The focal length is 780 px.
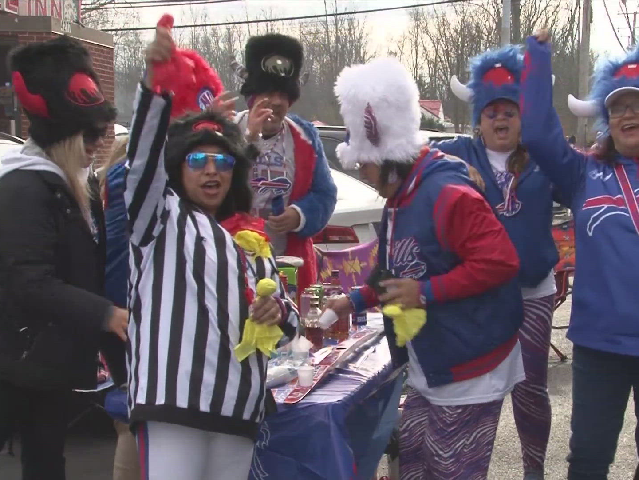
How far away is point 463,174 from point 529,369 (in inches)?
44.2

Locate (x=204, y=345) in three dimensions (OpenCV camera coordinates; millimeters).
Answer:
(-316, 288, 2154)

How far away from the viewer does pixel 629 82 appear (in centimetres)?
256

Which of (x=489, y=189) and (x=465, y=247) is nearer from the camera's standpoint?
(x=465, y=247)

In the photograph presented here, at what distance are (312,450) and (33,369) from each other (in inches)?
36.3

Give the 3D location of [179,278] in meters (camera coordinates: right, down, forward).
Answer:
(-0.39, 0.10, 2.17)

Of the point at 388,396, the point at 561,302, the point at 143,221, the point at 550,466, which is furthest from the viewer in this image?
the point at 561,302

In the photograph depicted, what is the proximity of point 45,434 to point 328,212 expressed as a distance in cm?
169

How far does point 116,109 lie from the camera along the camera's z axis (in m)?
2.76

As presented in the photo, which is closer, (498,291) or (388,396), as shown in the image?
(498,291)

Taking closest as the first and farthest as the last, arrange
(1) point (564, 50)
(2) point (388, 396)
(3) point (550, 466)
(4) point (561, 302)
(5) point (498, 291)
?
1. (5) point (498, 291)
2. (2) point (388, 396)
3. (3) point (550, 466)
4. (4) point (561, 302)
5. (1) point (564, 50)

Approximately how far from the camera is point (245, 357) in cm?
220

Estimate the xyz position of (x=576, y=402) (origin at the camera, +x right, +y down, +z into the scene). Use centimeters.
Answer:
(88, 55, 264)

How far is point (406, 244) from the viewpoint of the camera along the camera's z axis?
2639 millimetres

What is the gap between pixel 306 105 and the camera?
38.1 meters

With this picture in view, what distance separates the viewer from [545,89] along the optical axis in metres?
2.65

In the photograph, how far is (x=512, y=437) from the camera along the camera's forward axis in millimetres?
4559

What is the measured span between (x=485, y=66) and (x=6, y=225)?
2127 mm

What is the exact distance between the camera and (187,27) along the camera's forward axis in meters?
25.0

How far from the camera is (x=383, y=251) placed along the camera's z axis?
281cm

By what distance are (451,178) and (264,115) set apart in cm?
108

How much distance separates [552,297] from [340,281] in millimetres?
1216

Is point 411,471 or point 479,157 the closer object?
point 411,471
